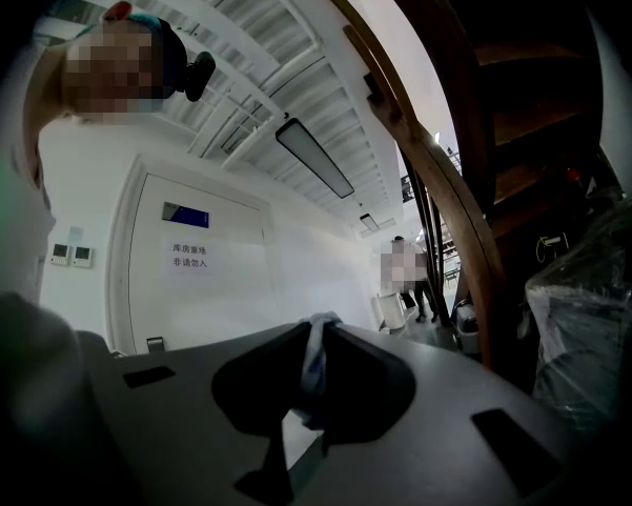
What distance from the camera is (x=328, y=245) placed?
230.8cm

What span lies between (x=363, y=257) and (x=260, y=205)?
303.6 centimetres

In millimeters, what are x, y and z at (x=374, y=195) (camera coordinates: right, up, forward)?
(1069, 1045, 2674)

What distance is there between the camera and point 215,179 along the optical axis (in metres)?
1.004

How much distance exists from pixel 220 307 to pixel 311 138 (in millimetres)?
1267

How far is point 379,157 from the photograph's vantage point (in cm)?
168.8

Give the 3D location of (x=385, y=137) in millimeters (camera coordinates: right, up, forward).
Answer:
(676, 1122, 1257)

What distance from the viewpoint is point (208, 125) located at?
73.8 centimetres

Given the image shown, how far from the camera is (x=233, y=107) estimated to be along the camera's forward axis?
691 mm

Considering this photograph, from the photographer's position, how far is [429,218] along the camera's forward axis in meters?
1.232

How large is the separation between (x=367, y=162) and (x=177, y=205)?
6.739ft

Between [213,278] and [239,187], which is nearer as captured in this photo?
[213,278]

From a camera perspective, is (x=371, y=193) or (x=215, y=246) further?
(x=371, y=193)

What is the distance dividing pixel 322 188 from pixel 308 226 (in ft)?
2.077

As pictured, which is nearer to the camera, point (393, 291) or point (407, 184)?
point (393, 291)

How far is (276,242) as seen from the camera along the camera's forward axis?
1.371 metres

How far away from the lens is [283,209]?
1640 mm
